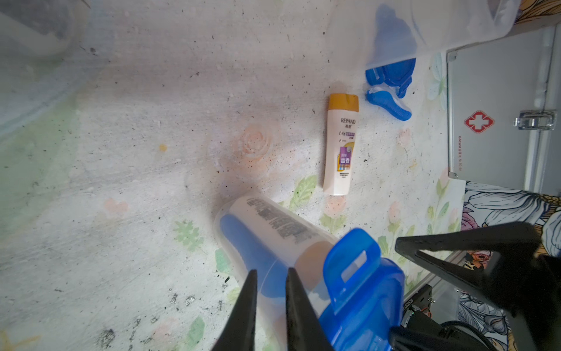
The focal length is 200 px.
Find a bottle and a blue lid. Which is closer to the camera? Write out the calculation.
Bottle: pixel (343, 103), depth ≈ 23.8 cm
Blue lid: pixel (363, 311), depth ≈ 9.6 cm
Comparison: 9.6 < 23.8
Closer to the camera: blue lid
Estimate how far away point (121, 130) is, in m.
0.16
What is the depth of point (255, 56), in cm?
20.1
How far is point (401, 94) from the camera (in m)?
0.32
